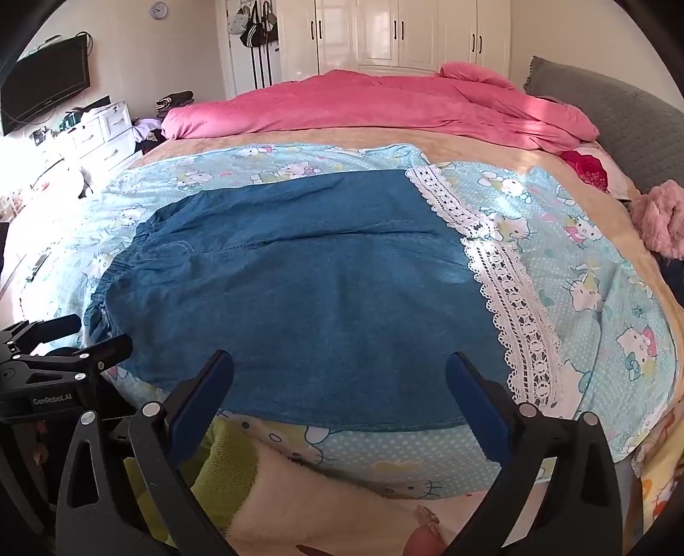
How far does the camera sit from the surface at (x=325, y=391) (meters)? Return JSON.
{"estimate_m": 0.181}

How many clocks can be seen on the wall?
One clock

How far into the scene is the pink duvet at (x=376, y=102), counting from the camera (meters)? Return JSON.
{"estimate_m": 0.685}

From the camera, how far is the surface at (x=276, y=299) (meters)? Return JSON.
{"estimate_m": 0.238}

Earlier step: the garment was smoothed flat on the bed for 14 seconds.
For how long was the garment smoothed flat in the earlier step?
The garment was smoothed flat for 14 seconds.

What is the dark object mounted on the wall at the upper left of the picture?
A television

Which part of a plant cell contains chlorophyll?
The chloroplast

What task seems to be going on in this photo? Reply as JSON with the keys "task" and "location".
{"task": "folding a garment", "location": "on a bed"}

